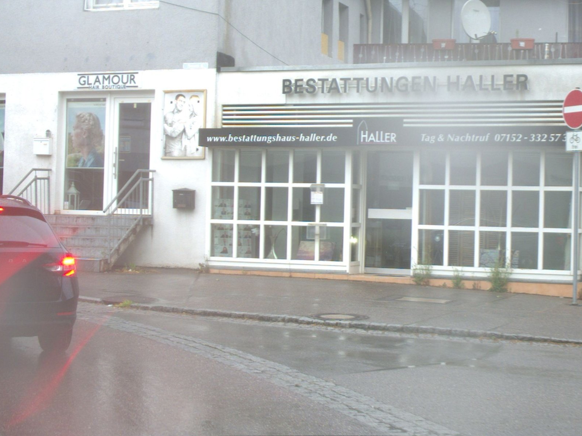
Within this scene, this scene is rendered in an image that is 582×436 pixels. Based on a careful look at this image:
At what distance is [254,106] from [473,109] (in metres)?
4.03

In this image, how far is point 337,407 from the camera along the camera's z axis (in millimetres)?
9621

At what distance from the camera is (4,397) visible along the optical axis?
10.5 meters

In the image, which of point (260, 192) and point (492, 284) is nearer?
point (492, 284)

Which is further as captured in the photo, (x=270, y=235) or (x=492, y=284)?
(x=270, y=235)

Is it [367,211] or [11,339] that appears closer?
[11,339]

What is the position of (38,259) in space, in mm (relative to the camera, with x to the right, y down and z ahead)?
(-2168, 355, 10734)

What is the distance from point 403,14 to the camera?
3178cm

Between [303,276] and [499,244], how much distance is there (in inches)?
134

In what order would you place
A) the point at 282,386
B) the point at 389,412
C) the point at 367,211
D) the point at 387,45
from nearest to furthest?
the point at 389,412, the point at 282,386, the point at 367,211, the point at 387,45

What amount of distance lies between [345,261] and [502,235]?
269 cm

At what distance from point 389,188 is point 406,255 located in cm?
248

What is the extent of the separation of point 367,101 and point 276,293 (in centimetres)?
449

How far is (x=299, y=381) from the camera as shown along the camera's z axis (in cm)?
1075

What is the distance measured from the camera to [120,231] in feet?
72.4

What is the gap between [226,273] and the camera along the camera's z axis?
22207 millimetres

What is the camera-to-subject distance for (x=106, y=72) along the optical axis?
77.9 ft

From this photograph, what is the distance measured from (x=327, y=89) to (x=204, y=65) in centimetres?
255

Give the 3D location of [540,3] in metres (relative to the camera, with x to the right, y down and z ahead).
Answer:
(6.14, -5.26, 30.61)

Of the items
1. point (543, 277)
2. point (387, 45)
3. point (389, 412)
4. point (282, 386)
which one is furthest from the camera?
point (387, 45)

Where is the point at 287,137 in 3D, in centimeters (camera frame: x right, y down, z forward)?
(-6, -137, 2140)

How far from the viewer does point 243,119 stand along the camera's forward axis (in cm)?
2291

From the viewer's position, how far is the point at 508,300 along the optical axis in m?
19.9
